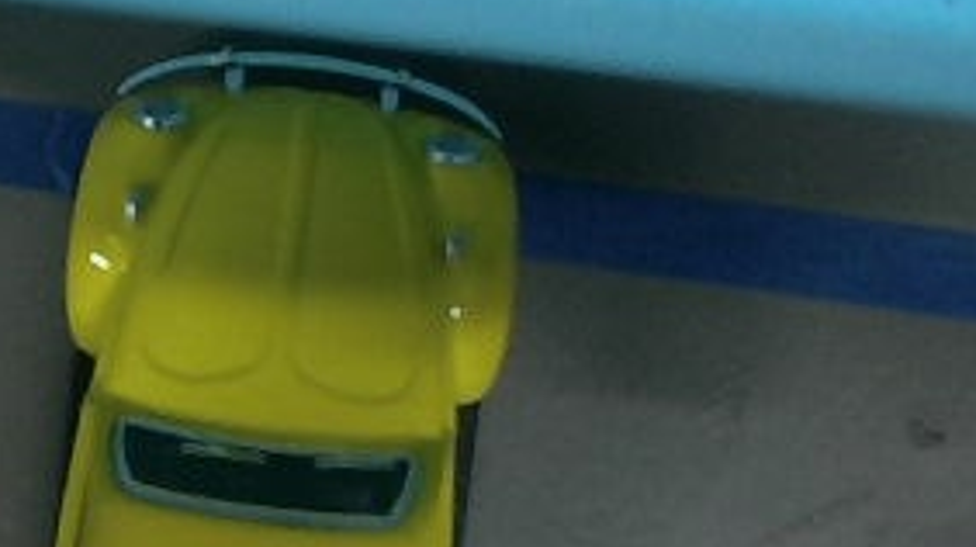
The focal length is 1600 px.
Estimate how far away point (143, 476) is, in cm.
15.5
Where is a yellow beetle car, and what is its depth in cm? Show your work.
Pixel: (295, 216)
Endpoints: (67, 487), (456, 529)
Size in the image = √((456 - 67)² + (529 - 487)²) = 391 px
Physical size ≈ 3.8 cm
Depth = focal length · physical size / size in the image = 1600 · 3.8 / 391 = 15.5 cm
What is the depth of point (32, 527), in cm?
19.1
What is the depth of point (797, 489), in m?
0.188
